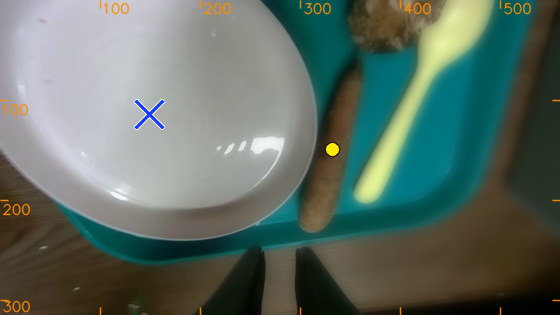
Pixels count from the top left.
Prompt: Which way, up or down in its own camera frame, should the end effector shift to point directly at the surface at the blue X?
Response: To point right at the surface at the blue X, the image-frame shift for the gripper is up.

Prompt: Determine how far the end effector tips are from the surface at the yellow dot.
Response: Measured from the fingertips, the surface at the yellow dot is 9.6cm away.

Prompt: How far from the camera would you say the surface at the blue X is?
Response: The depth of the surface at the blue X is 17.7cm.

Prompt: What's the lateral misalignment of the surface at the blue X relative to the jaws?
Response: Relative to the jaws, the side-to-side position of the surface at the blue X is 8.1cm to the left.

